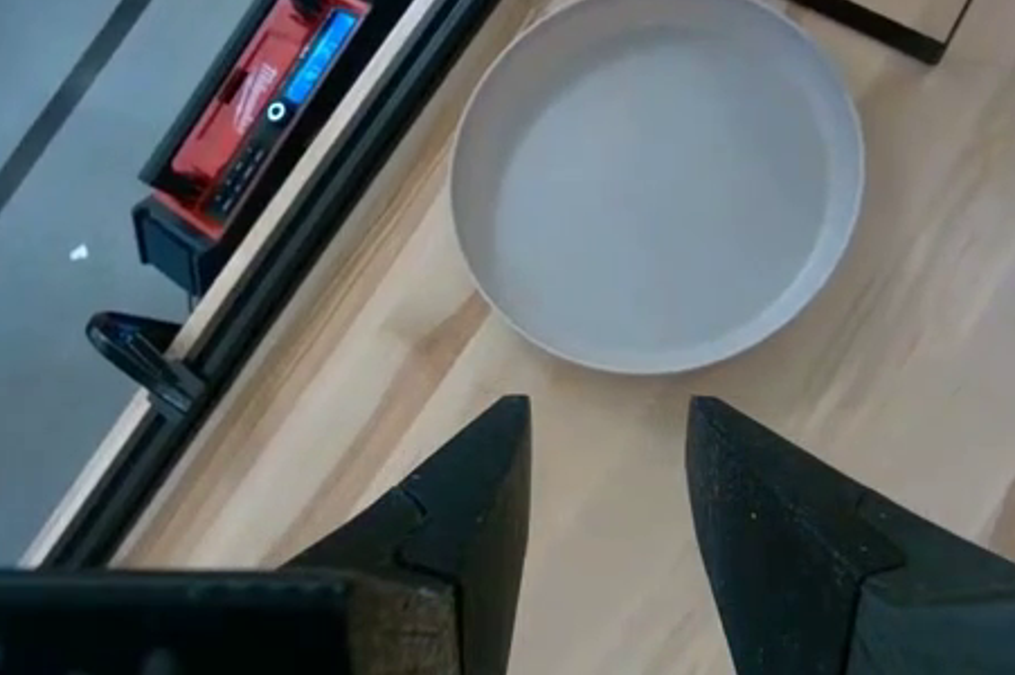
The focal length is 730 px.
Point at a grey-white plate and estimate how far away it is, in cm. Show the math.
Location: (658, 176)
Endpoints: (510, 323), (801, 32)
Apparent span = √((801 - 510)² + (323 - 32)²) = 412 px
Real span ≈ 19.1 cm
Distance = focal length × real span / apparent span = 730 × 19.1 / 412 = 33.8 cm
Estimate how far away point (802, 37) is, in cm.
33.1
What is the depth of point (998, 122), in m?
0.32
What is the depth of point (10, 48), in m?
1.70
